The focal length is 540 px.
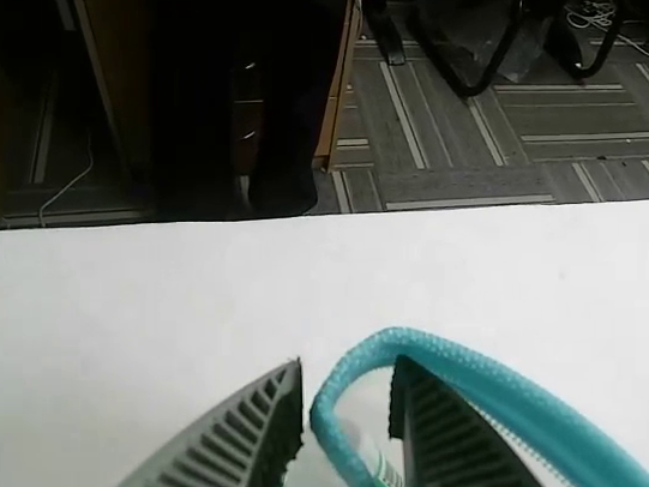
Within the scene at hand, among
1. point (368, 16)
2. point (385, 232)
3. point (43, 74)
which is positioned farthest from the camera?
point (368, 16)

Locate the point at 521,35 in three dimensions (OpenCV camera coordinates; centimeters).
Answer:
(61.7, -65.2, 171.8)

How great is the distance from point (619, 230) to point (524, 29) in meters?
1.520

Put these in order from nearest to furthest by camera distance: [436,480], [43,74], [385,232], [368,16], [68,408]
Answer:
[436,480]
[68,408]
[385,232]
[43,74]
[368,16]

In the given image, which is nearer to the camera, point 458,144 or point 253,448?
point 253,448

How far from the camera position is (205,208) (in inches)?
45.45

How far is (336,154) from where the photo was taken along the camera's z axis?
1.534 metres

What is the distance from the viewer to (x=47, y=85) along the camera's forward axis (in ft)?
4.921

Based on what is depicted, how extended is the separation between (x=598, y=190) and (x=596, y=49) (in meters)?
0.667

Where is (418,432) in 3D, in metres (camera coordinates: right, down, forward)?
(0.018, 0.036, 0.103)

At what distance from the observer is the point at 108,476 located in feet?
0.919

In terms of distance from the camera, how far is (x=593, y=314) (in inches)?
14.41

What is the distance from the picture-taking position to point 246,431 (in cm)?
10.4

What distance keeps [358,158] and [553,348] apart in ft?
4.029

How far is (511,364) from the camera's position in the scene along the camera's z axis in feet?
1.113

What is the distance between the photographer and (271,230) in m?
0.373

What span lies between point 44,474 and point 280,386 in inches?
8.82

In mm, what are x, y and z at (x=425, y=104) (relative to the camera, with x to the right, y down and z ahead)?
(312, -428, 1686)

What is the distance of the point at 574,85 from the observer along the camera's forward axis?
71.40 inches

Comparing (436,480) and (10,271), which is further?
(10,271)

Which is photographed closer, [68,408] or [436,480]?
[436,480]

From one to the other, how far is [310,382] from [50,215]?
1.163 meters

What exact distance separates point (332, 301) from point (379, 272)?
39mm
